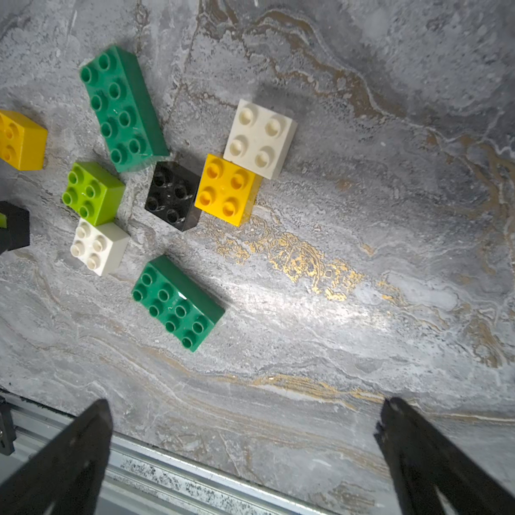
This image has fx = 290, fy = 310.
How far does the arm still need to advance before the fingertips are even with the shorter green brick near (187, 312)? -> Roughly 10 cm.
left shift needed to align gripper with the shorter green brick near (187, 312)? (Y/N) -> Y
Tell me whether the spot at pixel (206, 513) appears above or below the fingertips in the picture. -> Below.
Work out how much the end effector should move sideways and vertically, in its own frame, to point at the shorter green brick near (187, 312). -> 5 cm to the left and 4 cm down.
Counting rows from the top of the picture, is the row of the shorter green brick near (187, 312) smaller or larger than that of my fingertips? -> Smaller.
